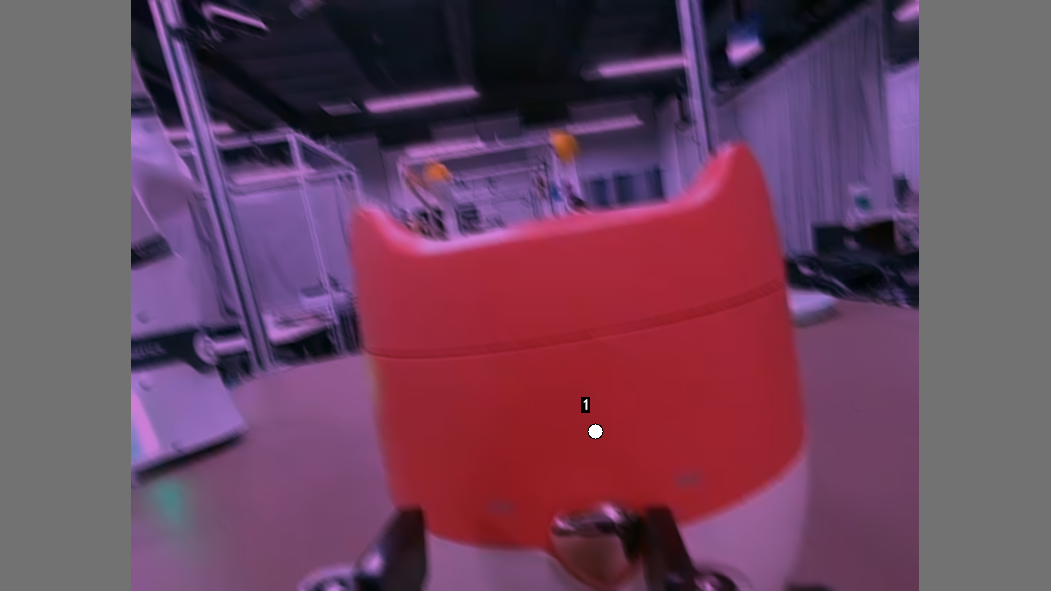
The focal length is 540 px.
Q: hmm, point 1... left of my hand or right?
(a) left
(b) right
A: b
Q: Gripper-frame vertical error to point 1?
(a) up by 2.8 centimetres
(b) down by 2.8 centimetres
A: a
